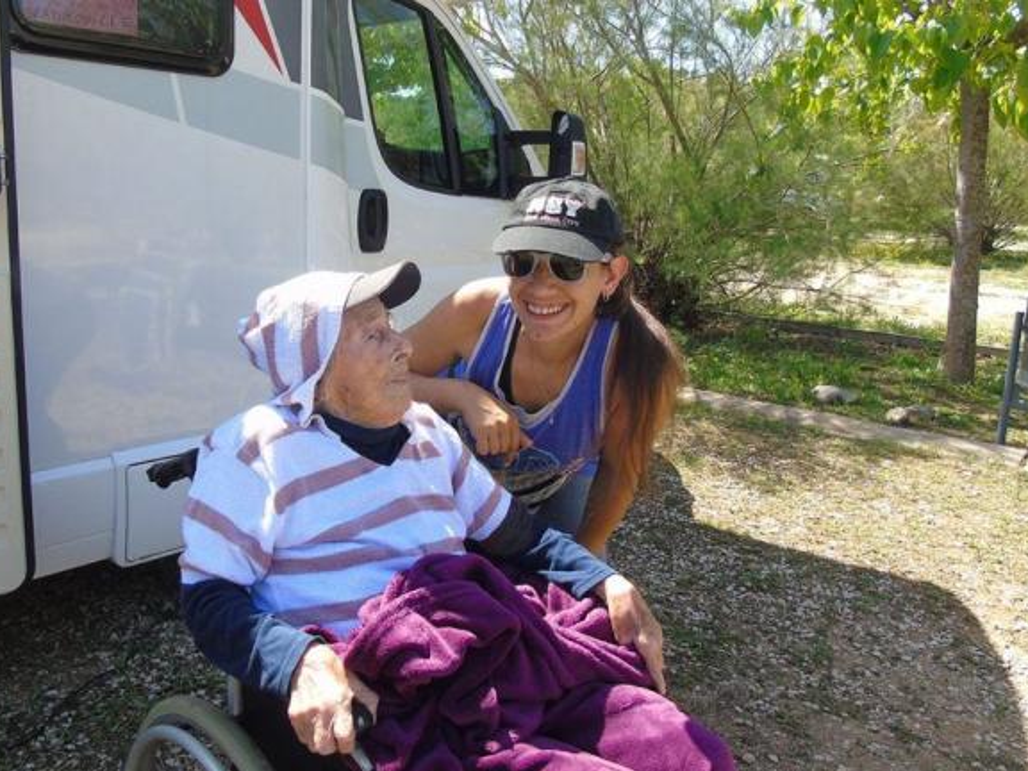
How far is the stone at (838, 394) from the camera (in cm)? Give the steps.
Endpoints: (811, 391), (859, 397)
Physical span: about 34.1 cm
Apparent span = sqrt((859 - 811)^2 + (397 - 391)^2) = 48 px
Focal length: about 1010 px
Distance = focal length * physical span / apparent span = 1010 * 34.1 / 48 = 717.5 cm
